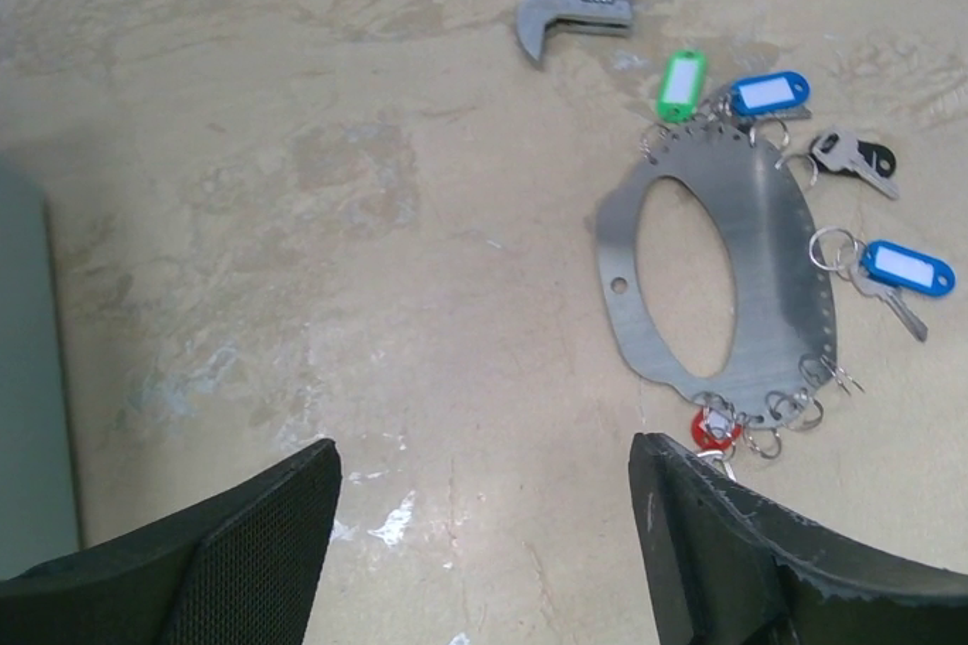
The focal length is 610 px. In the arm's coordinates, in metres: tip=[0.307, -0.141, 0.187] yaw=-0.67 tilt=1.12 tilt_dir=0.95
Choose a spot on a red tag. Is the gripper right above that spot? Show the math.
Red tag: pixel (709, 443)
Where the gripper would land: (539, 479)
Offset right in the picture ~ 0.087 m
Offset up in the picture ~ 0.018 m
Picture right, in the arm's axes = (cos(yaw), sin(yaw)) = (cos(-0.67), sin(-0.67)) = (0.784, -0.621)
Picture up, in the arm's axes = (-sin(yaw), cos(yaw)) = (0.621, 0.784)
Move = offset right * picture right + offset up * picture up = 0.087 * (0.784, -0.621) + 0.018 * (0.621, 0.784) = (0.079, -0.040) m
Goal = tip + move = (0.307, -0.141) + (0.079, -0.040) = (0.386, -0.181) m
Length of the move = sqrt(0.079**2 + (-0.040)**2) = 0.089 m
Lined up (within 0.02 m)? 0.089 >= 0.02, so no
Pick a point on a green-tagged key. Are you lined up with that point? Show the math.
Green-tagged key: pixel (689, 65)
Where the gripper would land: (539, 479)
Offset right in the picture ~ 0.091 m
Offset up in the picture ~ 0.236 m
Picture right, in the arm's axes = (cos(yaw), sin(yaw)) = (cos(-0.67), sin(-0.67)) = (0.784, -0.621)
Picture up, in the arm's axes = (-sin(yaw), cos(yaw)) = (0.621, 0.784)
Move = offset right * picture right + offset up * picture up = 0.091 * (0.784, -0.621) + 0.236 * (0.621, 0.784) = (0.218, 0.129) m
Goal = tip + move = (0.307, -0.141) + (0.218, 0.129) = (0.525, -0.012) m
Length of the move = sqrt(0.218**2 + 0.129**2) = 0.253 m
Lined up (within 0.02 m)? 0.253 >= 0.02, so no
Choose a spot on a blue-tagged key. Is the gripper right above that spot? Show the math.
Blue-tagged key: pixel (897, 266)
Where the gripper would land: (539, 479)
Offset right in the picture ~ 0.191 m
Offset up in the picture ~ 0.108 m
Picture right, in the arm's axes = (cos(yaw), sin(yaw)) = (cos(-0.67), sin(-0.67)) = (0.784, -0.621)
Picture up, in the arm's axes = (-sin(yaw), cos(yaw)) = (0.621, 0.784)
Move = offset right * picture right + offset up * picture up = 0.191 * (0.784, -0.621) + 0.108 * (0.621, 0.784) = (0.217, -0.034) m
Goal = tip + move = (0.307, -0.141) + (0.217, -0.034) = (0.524, -0.175) m
Length of the move = sqrt(0.217**2 + (-0.034)**2) = 0.220 m
Lined up (within 0.02 m)? 0.220 >= 0.02, so no
